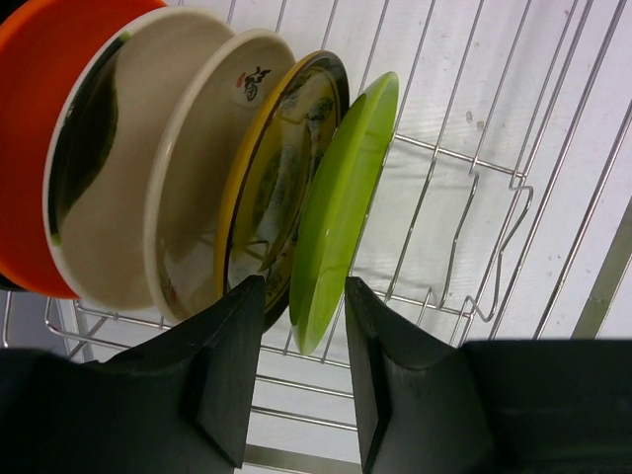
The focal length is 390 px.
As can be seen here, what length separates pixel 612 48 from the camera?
27.8cm

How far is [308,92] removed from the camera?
0.622 ft

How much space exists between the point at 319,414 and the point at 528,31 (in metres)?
0.33

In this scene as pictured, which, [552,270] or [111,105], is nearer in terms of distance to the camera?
[111,105]

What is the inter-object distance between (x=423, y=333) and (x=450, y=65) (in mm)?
240

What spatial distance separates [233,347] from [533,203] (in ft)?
0.93

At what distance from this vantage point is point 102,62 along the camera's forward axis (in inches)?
5.15

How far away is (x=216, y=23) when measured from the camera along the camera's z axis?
170 millimetres

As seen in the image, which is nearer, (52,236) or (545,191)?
(52,236)

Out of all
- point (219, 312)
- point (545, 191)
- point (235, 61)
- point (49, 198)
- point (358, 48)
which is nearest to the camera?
point (219, 312)

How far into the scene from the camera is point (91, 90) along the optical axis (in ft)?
0.44

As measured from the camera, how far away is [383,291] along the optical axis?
11.24 inches

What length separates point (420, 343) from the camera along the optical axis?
0.08 meters

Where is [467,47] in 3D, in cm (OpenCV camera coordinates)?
(10.3, -13.5, 26.6)

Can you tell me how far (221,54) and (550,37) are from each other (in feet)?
0.83

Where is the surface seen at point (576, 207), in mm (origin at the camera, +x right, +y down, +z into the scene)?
(204, -27, 302)

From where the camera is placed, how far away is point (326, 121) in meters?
0.23

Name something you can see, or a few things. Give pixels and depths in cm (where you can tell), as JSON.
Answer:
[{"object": "lime green plate", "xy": [341, 207]}, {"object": "orange-red plate", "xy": [39, 128], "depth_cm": 14.1}, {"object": "dark swirl", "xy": [87, 148], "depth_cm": 14.2}]
